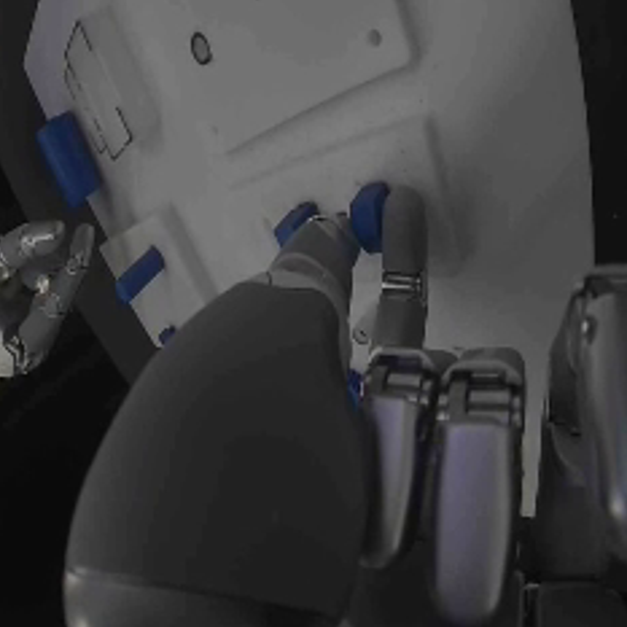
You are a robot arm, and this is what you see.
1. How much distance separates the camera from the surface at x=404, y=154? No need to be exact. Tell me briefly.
It's about 0.12 m away.
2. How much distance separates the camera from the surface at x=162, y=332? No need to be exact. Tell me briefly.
It's about 0.32 m away.
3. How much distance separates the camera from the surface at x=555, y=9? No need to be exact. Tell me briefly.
It's about 0.08 m away.
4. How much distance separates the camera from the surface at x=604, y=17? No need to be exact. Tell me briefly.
It's about 0.07 m away.
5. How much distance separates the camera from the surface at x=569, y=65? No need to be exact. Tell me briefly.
It's about 0.08 m away.
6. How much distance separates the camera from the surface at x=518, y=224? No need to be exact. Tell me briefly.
It's about 0.12 m away.
